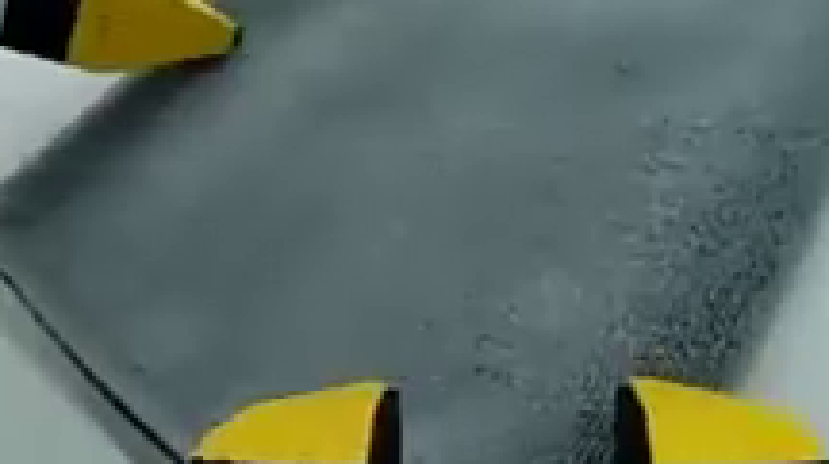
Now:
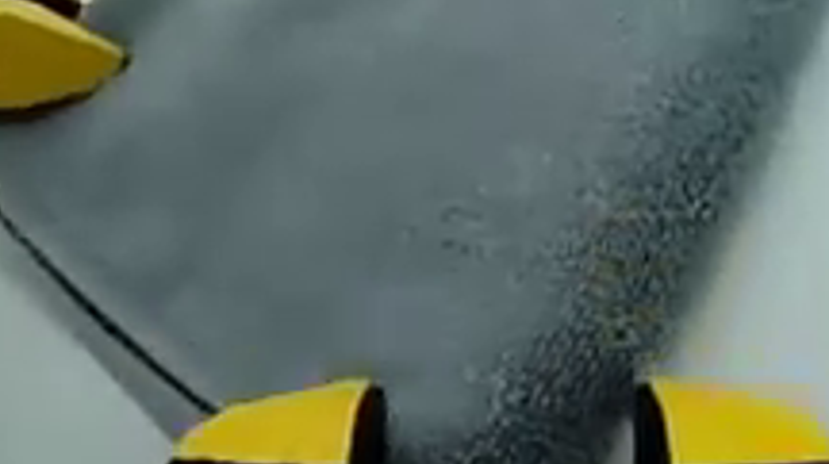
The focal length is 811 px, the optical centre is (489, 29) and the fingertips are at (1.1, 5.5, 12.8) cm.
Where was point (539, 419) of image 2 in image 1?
out of view
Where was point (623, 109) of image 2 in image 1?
[653, 246]
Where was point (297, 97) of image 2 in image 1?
[327, 205]
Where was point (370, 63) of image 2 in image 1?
[400, 173]
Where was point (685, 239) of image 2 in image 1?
[707, 362]
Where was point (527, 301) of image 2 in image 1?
[555, 431]
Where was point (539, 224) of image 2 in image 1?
[568, 356]
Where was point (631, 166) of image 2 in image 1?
[660, 302]
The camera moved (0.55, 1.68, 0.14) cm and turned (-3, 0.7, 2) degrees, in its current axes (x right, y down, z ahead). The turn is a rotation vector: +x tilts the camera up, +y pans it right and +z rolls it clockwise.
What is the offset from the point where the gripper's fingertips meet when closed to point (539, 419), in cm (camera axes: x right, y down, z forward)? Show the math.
Same point in image 1: out of view, so can't triangulate
Depth by eye ≈ 12.5 cm
Right of the camera ≈ 0.8 cm
Down from the camera ≈ 6.6 cm
From the fingertips = (right, down, depth) - fingertips = (0.8, 6.6, 12.5) - (1.1, 5.5, 12.8) = (-0.3, 1.1, -0.3) cm
Is that point where the fingertips would close? maybe
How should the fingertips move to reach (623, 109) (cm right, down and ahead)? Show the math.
Same point in image 1: (653, 246)
Lens distortion: too large to triangulate
Depth by eye ≈ 16.2 cm
Right of the camera = (x - centre x) × depth / focal length = (623 - 489) × 16.2 / 811 = 2.7 cm
Down from the camera = (y - centre y) × depth / focal length = (109 - 29) × 16.2 / 811 = 1.6 cm
From the fingertips = (right, down, depth) - fingertips = (2.7, 1.6, 16.2) - (1.1, 5.5, 12.8) = (1.6, -3.9, 3.4) cm
Is that point where the fingertips would close? no
